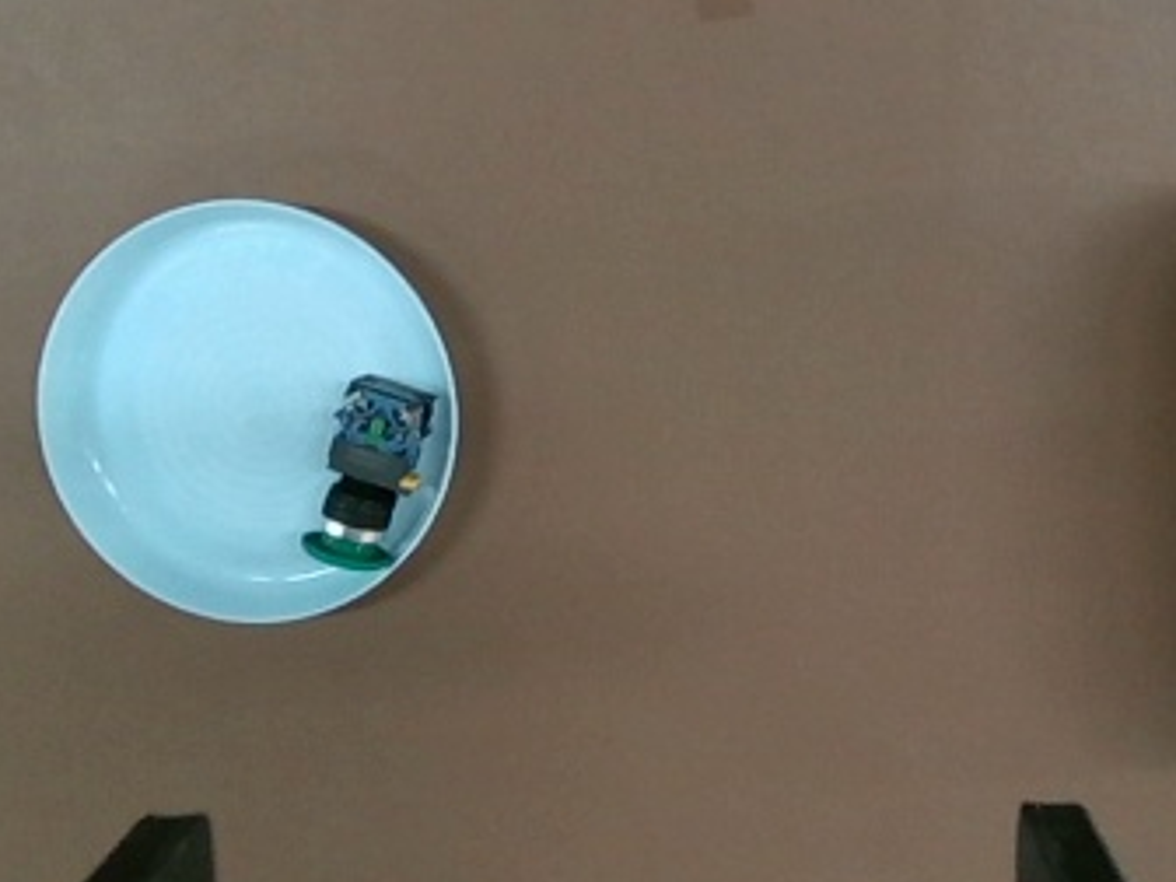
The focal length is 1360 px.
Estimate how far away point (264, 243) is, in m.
0.588
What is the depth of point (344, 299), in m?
0.590
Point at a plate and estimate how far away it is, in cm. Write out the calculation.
Position in the image: (204, 341)
Endpoints: (248, 201), (248, 621)
Size in the image = 621 − 201 = 420 px
True size ≈ 18.5 cm
Distance from the camera = focal length × true size ÷ size in the image = 1360 × 18.5 ÷ 420 = 59.9 cm
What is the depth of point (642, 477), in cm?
59.3
